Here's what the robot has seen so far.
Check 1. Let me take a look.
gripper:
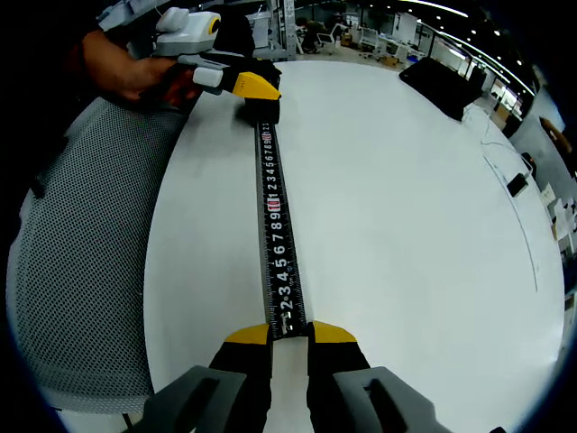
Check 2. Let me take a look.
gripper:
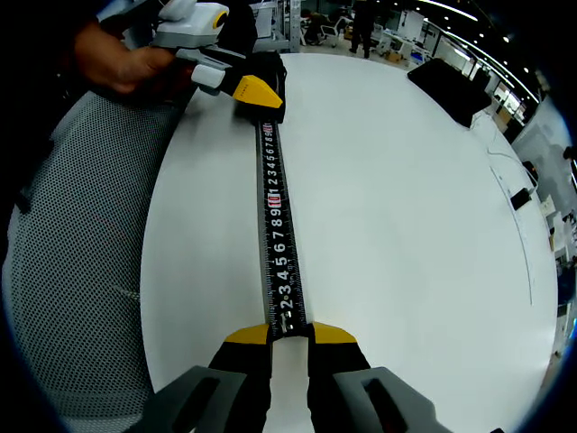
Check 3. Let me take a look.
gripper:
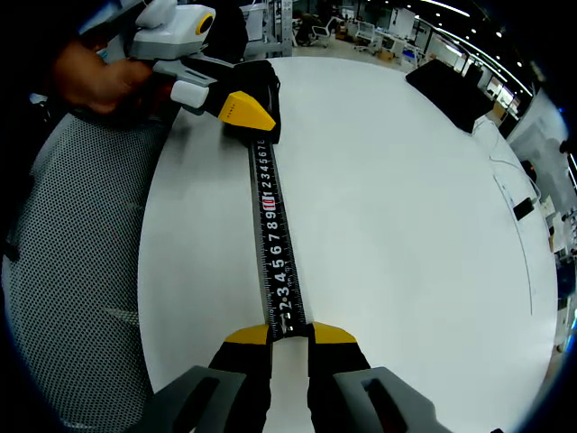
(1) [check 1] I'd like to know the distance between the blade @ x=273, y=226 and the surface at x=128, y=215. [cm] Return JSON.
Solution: {"answer_cm": 18}
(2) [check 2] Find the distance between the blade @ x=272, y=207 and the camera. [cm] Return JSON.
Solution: {"answer_cm": 14}
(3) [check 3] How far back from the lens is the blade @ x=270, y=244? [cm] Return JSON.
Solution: {"answer_cm": 13}
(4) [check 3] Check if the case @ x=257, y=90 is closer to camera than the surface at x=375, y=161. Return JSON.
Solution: {"answer": true}
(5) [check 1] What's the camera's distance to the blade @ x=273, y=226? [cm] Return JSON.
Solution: {"answer_cm": 15}
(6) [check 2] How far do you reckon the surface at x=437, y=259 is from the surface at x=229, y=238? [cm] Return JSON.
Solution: {"answer_cm": 20}
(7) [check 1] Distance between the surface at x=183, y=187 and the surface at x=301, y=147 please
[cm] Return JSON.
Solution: {"answer_cm": 14}
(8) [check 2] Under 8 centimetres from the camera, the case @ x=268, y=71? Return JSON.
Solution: {"answer": false}
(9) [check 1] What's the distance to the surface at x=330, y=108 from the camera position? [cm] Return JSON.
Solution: {"answer_cm": 25}
